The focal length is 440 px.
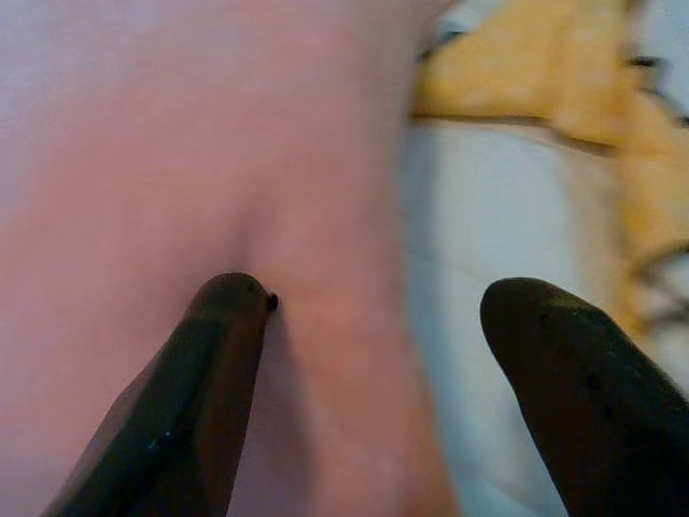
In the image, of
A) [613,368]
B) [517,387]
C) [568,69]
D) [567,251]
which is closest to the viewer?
[613,368]

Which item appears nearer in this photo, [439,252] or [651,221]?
[651,221]

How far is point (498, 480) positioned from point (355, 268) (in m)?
0.128

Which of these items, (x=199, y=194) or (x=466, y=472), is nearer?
(x=199, y=194)

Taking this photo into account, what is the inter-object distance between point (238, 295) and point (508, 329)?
0.188ft

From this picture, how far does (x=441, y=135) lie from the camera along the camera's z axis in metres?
0.304

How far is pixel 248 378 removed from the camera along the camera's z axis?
0.084m

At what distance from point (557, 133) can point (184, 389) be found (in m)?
0.266

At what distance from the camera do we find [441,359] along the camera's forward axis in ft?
0.692

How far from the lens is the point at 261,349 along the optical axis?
9.3 centimetres

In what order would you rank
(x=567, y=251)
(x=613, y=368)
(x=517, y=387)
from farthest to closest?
(x=567, y=251)
(x=517, y=387)
(x=613, y=368)

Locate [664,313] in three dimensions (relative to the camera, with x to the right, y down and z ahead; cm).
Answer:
(13.5, 2.5, 18.2)

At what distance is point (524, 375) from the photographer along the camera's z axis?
87 millimetres

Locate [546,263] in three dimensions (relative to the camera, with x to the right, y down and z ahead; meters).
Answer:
(0.106, 0.005, 0.228)

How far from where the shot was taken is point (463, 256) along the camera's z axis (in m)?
0.244

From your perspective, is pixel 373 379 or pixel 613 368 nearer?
pixel 613 368

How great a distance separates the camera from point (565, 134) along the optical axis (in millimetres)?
256

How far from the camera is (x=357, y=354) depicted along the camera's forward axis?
10.9cm

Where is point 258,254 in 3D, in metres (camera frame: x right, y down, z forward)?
(-0.021, 0.000, 0.111)

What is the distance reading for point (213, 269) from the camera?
0.349 ft

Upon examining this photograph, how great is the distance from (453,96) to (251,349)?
26.4 cm

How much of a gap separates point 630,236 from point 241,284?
0.192 meters

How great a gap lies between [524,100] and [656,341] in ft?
0.548
